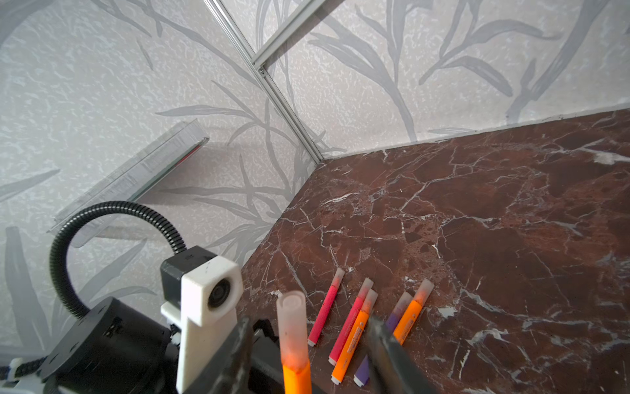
Find the true width of the pale translucent cap seen at column 292, row 301. Roughly is fine.
Answer:
14 mm.
Which sits closer to the camera, the pen cap seen at column 370, row 298 or the pale translucent cap seen at column 292, row 301, in this frame?
A. the pale translucent cap
B. the pen cap
Answer:
A
Q: distance between the orange pen seen at column 357, row 330 and the pen cap seen at column 370, row 298?
A. 11 mm
B. 24 mm
C. 49 mm
Answer:
C
How much does the pale translucent cap seen at column 292, row 301 measure along its longest side?
A. 23 mm
B. 112 mm
C. 66 mm
D. 39 mm
Answer:
D
What's the camera's distance to the orange pen seen at column 357, row 330?
A. 1494 mm
B. 708 mm
C. 335 mm
Answer:
C
